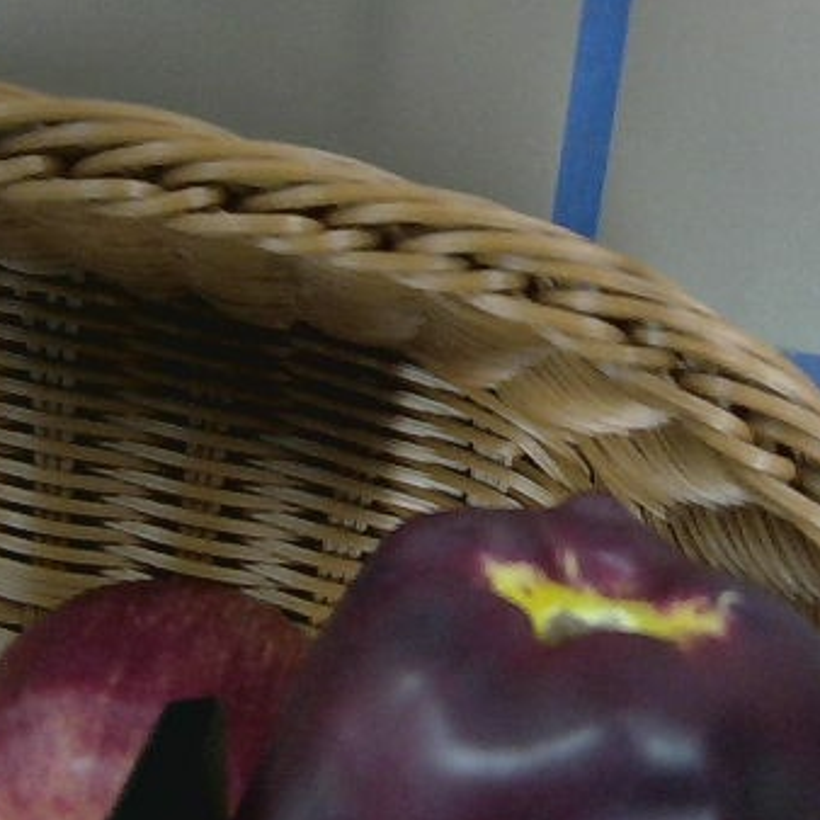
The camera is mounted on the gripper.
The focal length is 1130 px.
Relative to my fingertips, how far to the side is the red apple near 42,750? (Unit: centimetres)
7.8cm left

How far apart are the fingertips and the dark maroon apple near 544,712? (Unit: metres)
about 0.039m

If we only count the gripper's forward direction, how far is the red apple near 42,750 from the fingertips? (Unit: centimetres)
about 2.5cm

